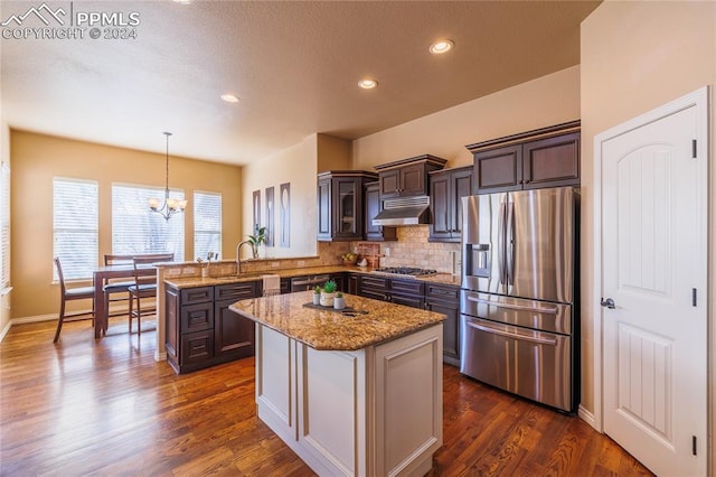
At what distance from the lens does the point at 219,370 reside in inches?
130

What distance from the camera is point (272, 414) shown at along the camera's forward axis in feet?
7.26

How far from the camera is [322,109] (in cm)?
406

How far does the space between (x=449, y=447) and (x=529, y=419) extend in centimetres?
80

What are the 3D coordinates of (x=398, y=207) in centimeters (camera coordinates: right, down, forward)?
(56, -42, 422)

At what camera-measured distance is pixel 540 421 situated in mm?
2354

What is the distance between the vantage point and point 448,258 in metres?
4.07

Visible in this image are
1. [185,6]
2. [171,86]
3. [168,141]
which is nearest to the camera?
[185,6]

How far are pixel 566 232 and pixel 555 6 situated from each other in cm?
166

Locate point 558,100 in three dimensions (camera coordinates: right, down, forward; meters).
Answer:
(2.07, -1.42, 3.15)

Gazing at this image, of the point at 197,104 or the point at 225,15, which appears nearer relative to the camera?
the point at 225,15

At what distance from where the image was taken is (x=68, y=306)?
17.3ft

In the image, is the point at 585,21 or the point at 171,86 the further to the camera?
the point at 171,86

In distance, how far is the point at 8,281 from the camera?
4629mm

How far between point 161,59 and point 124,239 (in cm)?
435

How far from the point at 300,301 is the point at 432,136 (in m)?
3.09

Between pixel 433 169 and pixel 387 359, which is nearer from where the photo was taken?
pixel 387 359

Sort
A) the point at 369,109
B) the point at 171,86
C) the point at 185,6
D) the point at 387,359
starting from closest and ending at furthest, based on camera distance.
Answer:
the point at 387,359, the point at 185,6, the point at 171,86, the point at 369,109

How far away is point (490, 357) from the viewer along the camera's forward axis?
285cm

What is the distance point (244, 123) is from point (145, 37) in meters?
2.09

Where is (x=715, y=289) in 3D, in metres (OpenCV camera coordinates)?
(1.80, 0.26, 1.54)

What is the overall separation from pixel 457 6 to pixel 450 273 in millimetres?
2796

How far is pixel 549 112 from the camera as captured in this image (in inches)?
127
